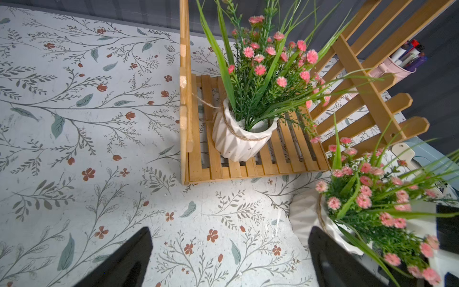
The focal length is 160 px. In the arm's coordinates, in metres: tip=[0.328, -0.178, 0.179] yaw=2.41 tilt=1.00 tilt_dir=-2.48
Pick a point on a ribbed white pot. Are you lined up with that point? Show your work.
Ribbed white pot: pixel (236, 148)
Where the gripper would land, going straight down: (199, 236)
Error right in the image ≈ 0.039 m
Error up in the image ≈ 0.106 m
Image right, in the arm's axes = (cos(yaw), sin(yaw)) = (cos(2.41), sin(2.41)) = (-0.744, 0.668)
Image up, in the arm's axes = (-sin(yaw), cos(yaw)) = (-0.668, -0.744)
Move = error right × image right + error up × image up = 0.039 × (-0.744, 0.668) + 0.106 × (-0.668, -0.744) = (-0.100, -0.053) m
Goal = tip + move = (0.328, -0.178) + (-0.100, -0.053) = (0.228, -0.231) m
Distance to move = √((-0.100)² + (-0.053)²) = 0.113 m
Lined up (within 0.02 m)? 0.113 ≥ 0.02, so no
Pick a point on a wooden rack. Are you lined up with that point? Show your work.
Wooden rack: pixel (313, 162)
Where the gripper would land, going straight down: (199, 236)
Error right in the image ≈ 0.215 m
Error up in the image ≈ 0.123 m
Image right, in the arm's axes = (cos(yaw), sin(yaw)) = (cos(2.41), sin(2.41)) = (-0.744, 0.668)
Image up, in the arm's axes = (-sin(yaw), cos(yaw)) = (-0.668, -0.744)
Move = error right × image right + error up × image up = 0.215 × (-0.744, 0.668) + 0.123 × (-0.668, -0.744) = (-0.242, 0.052) m
Goal = tip + move = (0.328, -0.178) + (-0.242, 0.052) = (0.086, -0.126) m
Distance to move = √((-0.242)² + 0.052²) = 0.248 m
Lined up (within 0.02 m)? 0.248 ≥ 0.02, so no
